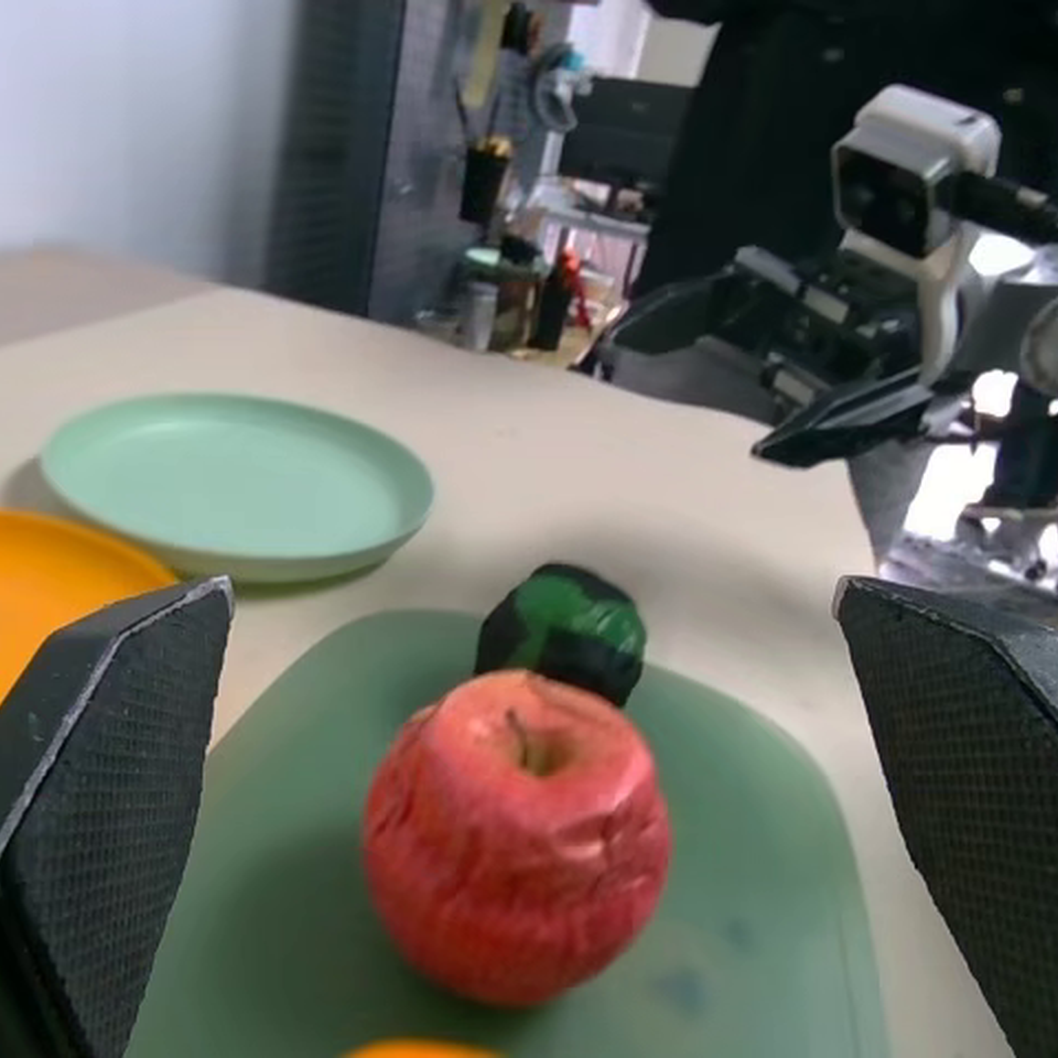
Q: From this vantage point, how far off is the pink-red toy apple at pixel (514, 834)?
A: About 18.7 centimetres.
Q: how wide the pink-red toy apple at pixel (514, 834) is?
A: About 7.4 centimetres.
